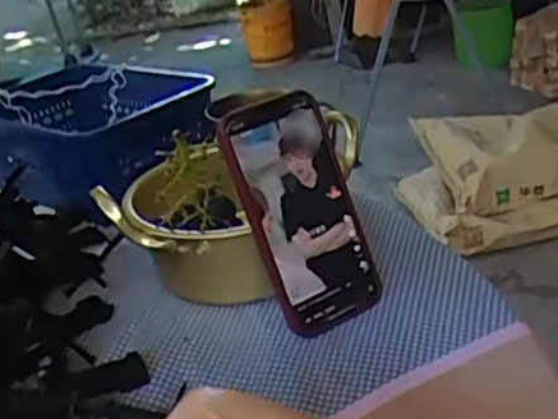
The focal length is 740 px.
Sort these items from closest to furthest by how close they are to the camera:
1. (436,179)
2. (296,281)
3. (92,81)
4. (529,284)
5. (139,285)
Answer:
(296,281)
(139,285)
(92,81)
(529,284)
(436,179)

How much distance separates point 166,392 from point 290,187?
158 millimetres

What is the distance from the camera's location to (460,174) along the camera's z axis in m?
2.088

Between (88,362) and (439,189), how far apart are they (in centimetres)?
173.2

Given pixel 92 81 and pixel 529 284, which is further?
pixel 529 284

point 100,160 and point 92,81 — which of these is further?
point 92,81

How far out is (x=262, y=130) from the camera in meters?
0.501

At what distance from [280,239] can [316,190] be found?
4.5cm

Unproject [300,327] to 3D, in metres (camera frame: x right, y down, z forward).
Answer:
(0.015, 0.081, 0.507)

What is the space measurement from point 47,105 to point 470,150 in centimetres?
162.3

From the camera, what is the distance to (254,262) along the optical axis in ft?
1.714

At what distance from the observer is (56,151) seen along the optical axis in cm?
70.2

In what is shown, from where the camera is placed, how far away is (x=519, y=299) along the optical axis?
185.8 cm

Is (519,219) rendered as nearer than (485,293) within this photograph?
No

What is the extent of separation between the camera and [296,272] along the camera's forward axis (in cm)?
50.4

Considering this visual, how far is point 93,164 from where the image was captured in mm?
691

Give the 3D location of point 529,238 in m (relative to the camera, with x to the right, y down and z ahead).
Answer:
(0.711, 0.082, 2.078)

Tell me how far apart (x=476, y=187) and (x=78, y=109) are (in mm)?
1475

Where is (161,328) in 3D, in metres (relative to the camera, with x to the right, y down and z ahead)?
(-0.085, 0.087, 0.538)

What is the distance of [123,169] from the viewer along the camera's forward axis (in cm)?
69.9

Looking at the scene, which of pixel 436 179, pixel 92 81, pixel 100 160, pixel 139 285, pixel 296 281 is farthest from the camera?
pixel 436 179

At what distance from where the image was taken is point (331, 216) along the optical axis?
519mm

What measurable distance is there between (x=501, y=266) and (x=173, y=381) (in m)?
1.671
